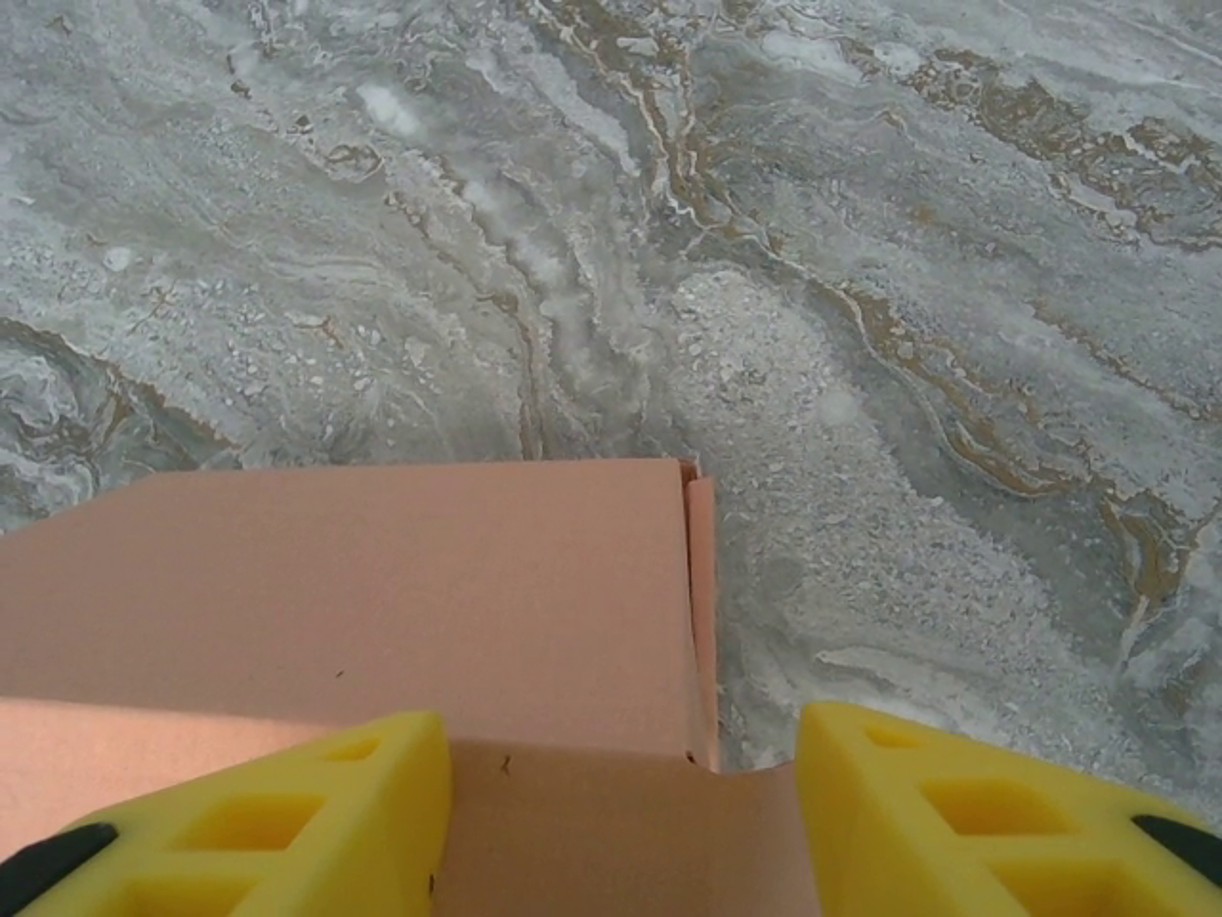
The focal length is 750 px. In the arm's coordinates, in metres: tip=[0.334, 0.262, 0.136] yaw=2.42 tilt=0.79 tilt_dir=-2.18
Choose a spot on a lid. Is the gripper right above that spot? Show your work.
Lid: at (382, 593)
Going straight down, the gripper lands at: (622, 741)
Gap right in the picture ≈ -0.042 m
Gap up in the picture ≈ 0.024 m
Picture right, in the arm's axes = (cos(yaw), sin(yaw)) = (cos(2.42), sin(2.42)) = (-0.751, 0.661)
Picture up, in the arm's axes = (-sin(yaw), cos(yaw)) = (-0.661, -0.751)
Move = gap right × picture right + gap up × picture up = -0.042 × (-0.751, 0.661) + 0.024 × (-0.661, -0.751) = (0.016, -0.046) m
Target = tip + move = (0.334, 0.262) + (0.016, -0.046) = (0.350, 0.216) m
Length of the move = √(0.016² + (-0.046)²) = 0.049 m
Lined up (within 0.02 m)? 0.049 ≥ 0.02, so no
